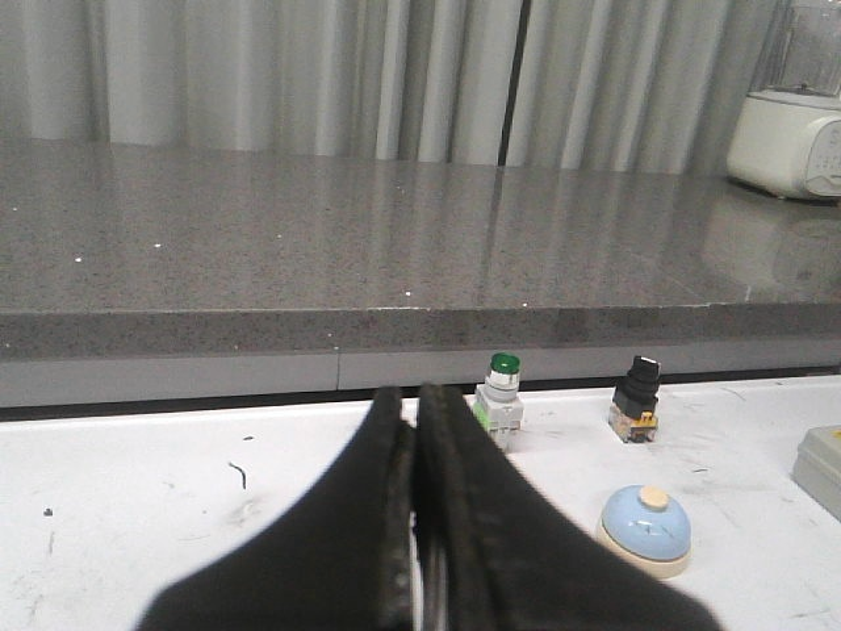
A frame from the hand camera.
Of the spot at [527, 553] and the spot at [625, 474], the spot at [527, 553] is higher.
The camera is 332 mm above the work surface.
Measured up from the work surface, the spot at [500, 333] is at 68 mm.
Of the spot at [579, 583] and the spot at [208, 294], the spot at [579, 583] is higher.
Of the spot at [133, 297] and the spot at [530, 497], the spot at [530, 497] is higher.
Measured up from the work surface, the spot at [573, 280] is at 94 mm.
